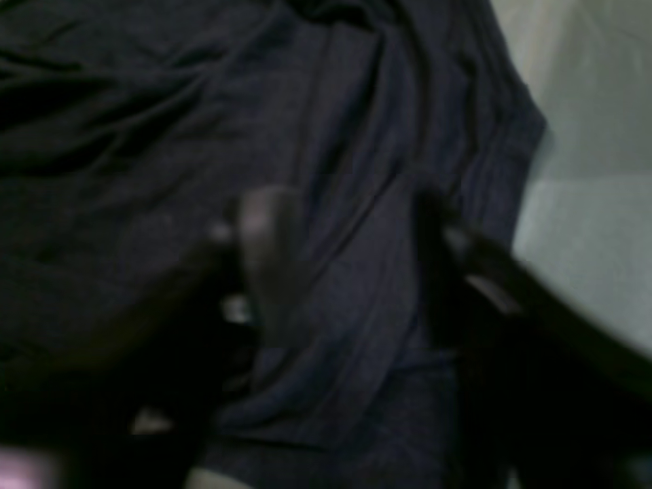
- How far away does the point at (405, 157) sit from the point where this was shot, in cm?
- approx. 22.7 cm
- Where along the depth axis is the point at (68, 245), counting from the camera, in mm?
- approx. 251 mm
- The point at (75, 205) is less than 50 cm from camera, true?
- yes
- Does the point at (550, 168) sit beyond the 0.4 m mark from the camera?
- no
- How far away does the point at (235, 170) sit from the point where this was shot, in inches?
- approx. 9.5 in
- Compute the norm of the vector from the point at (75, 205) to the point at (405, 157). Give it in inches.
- approx. 8.4 in
